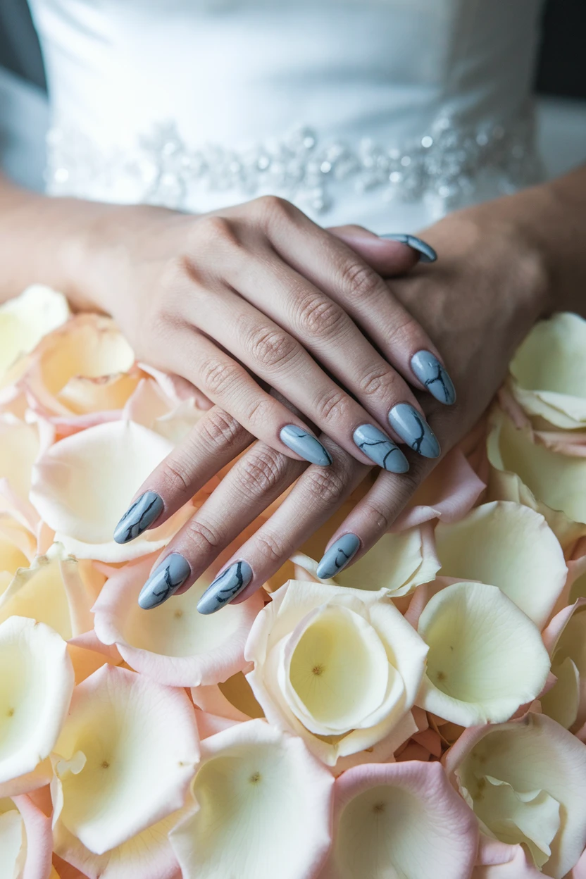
i need the depth for the spot at (559, 424)
Give it in metres. Round it.
Answer: It's 0.38m away.
How much farther off is the spot at (510, 222) than the cream rose petal seen at (121, 757) in metres? Round it.
Answer: It's 0.14m deeper.
Check whether the distance from the camera to the spot at (103, 527) is below 0.8m. Yes or no?
Answer: Yes.
what depth is the spot at (163, 437) at
Give it in metres. Round it.
Answer: The spot at (163, 437) sits about 0.37m away.
How far would I have to move to get from the spot at (163, 437) to the cream rose petal seen at (121, 757) in a straight line in metres? Round it.
Answer: They're about 0.10m apart.
